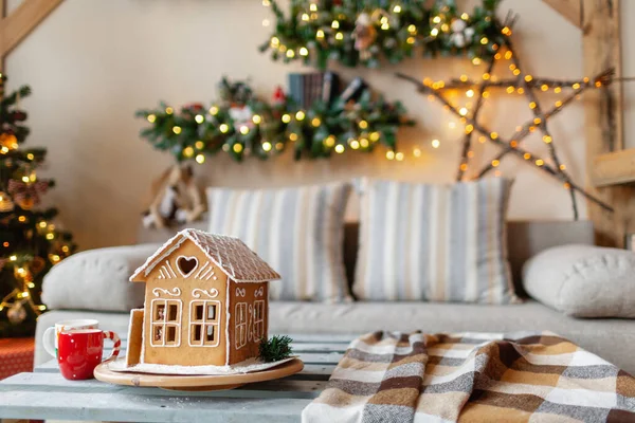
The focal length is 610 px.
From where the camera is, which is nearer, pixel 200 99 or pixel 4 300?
pixel 4 300

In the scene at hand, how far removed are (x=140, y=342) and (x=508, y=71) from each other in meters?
2.31

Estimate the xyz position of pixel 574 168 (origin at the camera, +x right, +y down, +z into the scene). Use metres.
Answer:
(1.20, -0.20, 2.83)

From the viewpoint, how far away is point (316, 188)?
246cm

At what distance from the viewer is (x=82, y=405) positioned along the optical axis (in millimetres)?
1025

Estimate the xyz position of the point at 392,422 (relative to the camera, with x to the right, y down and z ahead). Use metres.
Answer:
(0.12, 0.33, 0.96)

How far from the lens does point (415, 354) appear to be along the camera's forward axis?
1.35 m

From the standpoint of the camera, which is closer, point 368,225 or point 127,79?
point 368,225

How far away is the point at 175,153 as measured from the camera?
287cm

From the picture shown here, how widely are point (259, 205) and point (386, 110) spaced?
816 millimetres

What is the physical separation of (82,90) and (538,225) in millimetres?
2306

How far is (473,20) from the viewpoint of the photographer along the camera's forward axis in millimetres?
2729

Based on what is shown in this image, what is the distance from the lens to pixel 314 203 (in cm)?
240

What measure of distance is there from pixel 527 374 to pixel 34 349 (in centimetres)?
176

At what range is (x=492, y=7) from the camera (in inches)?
108

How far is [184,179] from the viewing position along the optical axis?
293 cm

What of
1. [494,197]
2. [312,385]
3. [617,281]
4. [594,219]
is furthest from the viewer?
[594,219]

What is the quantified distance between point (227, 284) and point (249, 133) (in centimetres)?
176

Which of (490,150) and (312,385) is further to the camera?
(490,150)

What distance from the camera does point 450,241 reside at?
2279mm

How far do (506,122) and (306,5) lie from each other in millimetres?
1084

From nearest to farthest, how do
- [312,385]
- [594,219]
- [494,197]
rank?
1. [312,385]
2. [494,197]
3. [594,219]

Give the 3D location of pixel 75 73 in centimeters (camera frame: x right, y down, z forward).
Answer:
(-124, -71, 312)
